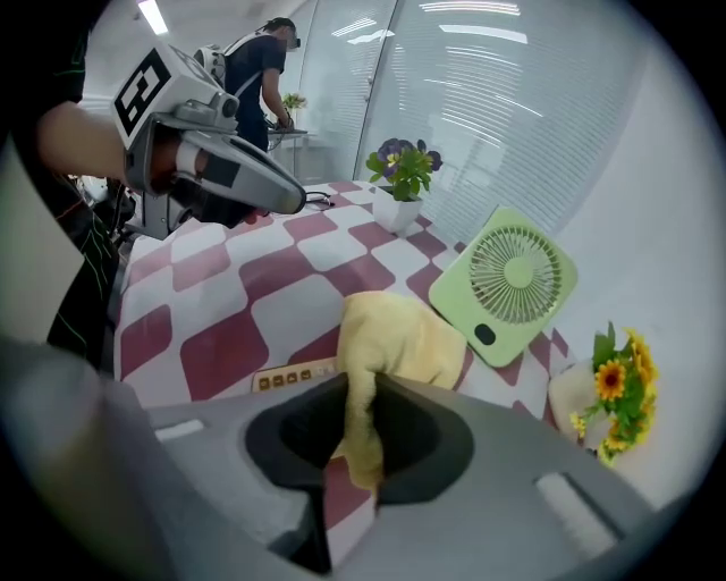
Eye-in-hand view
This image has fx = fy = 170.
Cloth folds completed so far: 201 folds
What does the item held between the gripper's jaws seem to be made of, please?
It seems to be made of soft fabric.
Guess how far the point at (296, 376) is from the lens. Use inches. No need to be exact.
From where the picture was taken, the point at (296, 376) is about 5 inches away.
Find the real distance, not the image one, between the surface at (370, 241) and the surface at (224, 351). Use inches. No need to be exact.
The surface at (224, 351) lies at a distance from the surface at (370, 241) of about 10 inches.
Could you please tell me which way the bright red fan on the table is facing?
The fan is actually light green, and its front grille is facing the camera.
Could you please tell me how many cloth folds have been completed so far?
So far, 201 folds have been completed.
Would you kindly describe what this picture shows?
A gripper holds a yellow cloth over a table with a checkered covering, a small fan and potted flowers, while another gripper device is at the left and a person stands in the background.
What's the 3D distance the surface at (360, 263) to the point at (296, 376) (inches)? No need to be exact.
The point at (296, 376) lies at a distance from the surface at (360, 263) of about 6 inches.
